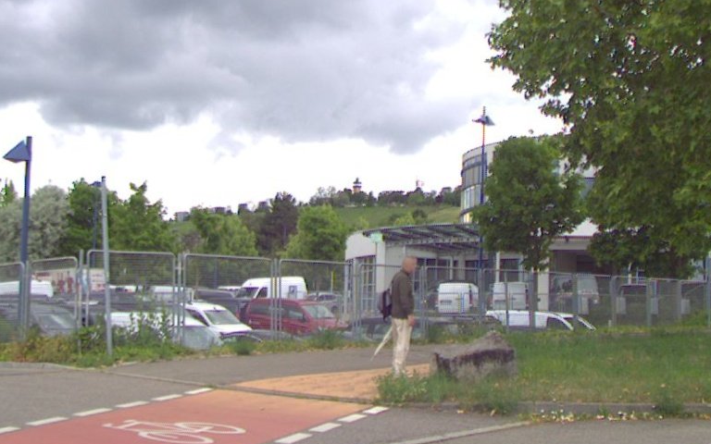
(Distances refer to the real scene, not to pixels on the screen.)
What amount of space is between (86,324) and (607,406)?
26.9 ft

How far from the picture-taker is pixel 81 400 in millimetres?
9986

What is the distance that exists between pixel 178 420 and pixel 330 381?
137 inches

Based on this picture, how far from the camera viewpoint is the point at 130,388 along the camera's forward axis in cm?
1103

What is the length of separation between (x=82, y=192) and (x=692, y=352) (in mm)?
55091

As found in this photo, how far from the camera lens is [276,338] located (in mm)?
17691

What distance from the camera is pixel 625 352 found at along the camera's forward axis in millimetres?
14906

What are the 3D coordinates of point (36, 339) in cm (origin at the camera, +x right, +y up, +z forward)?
(-540, -192, 1510)

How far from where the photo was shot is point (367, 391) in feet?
37.2

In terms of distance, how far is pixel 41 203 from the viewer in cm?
6224

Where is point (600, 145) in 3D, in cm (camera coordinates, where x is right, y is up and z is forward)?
(493, 147, 1928)

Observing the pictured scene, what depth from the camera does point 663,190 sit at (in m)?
21.9

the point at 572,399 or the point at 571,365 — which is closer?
the point at 572,399

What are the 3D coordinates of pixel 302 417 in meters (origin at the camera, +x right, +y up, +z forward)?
(-0.55, -1.95, 9.39)

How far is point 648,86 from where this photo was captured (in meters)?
16.9

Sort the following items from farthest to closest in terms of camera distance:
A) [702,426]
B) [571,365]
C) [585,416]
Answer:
[571,365] > [585,416] > [702,426]

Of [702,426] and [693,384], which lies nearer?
[702,426]

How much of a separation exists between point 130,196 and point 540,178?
2967cm

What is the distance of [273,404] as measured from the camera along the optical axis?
1024 centimetres

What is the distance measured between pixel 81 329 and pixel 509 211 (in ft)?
92.9

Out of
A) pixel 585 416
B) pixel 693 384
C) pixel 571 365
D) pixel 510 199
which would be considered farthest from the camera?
pixel 510 199

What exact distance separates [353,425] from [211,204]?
158 feet

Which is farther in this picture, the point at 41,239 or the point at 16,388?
the point at 41,239
